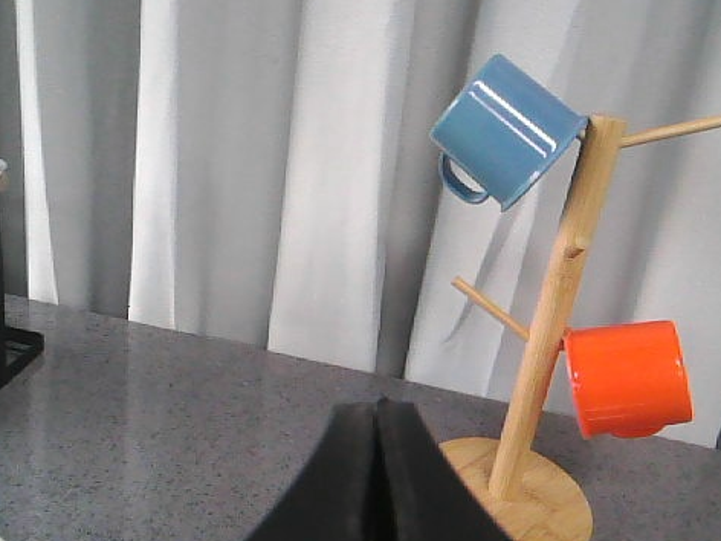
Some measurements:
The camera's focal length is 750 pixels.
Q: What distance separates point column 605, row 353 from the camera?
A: Estimated at 476 mm.
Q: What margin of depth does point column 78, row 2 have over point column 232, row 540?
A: That's about 136 mm.
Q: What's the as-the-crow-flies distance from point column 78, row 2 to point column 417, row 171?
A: Looks like 311 mm.
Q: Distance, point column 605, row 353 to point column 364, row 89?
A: It's about 269 mm.
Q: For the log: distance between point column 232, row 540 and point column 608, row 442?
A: I get 340 mm.
